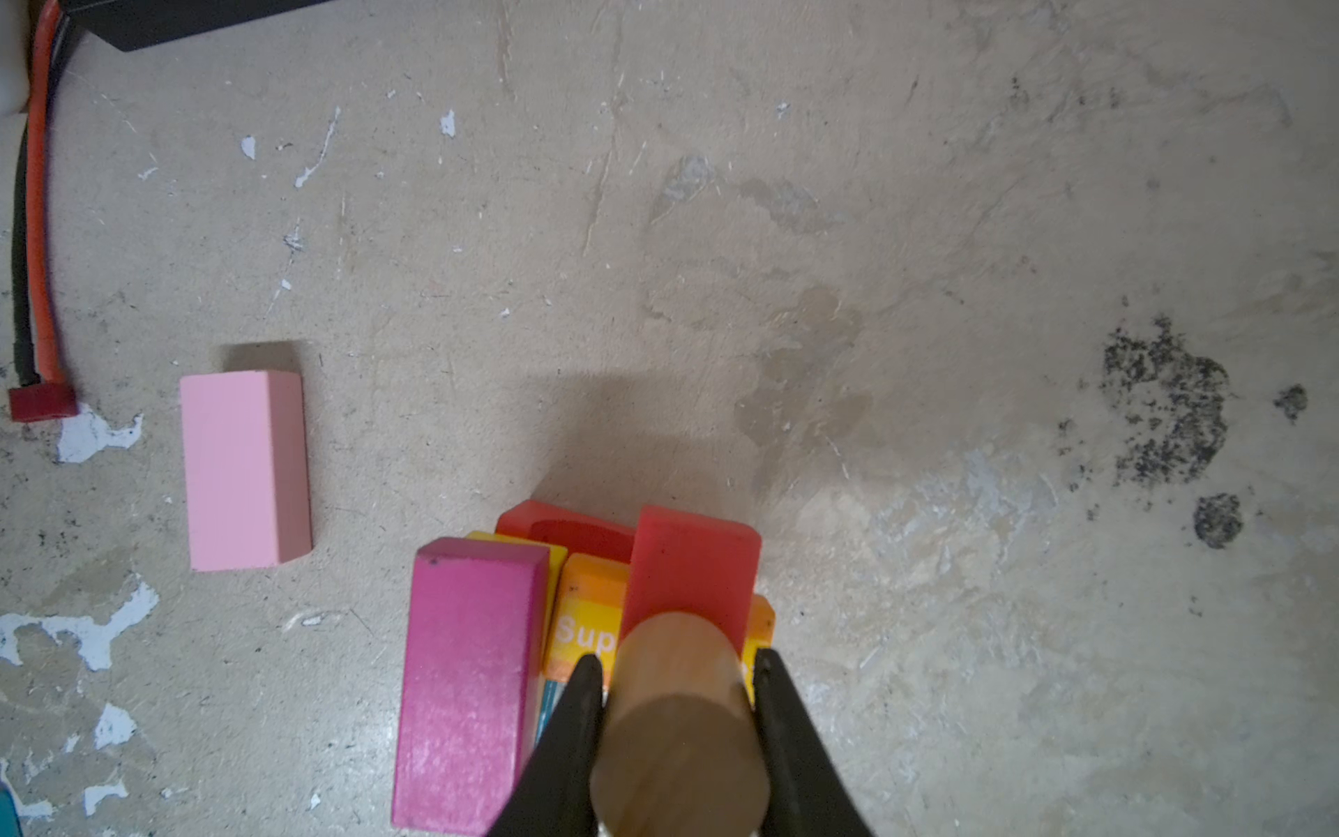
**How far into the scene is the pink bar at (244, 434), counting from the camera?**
15.3 centimetres

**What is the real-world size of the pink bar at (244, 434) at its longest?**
6.0 centimetres

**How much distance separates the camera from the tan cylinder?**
7.0 centimetres

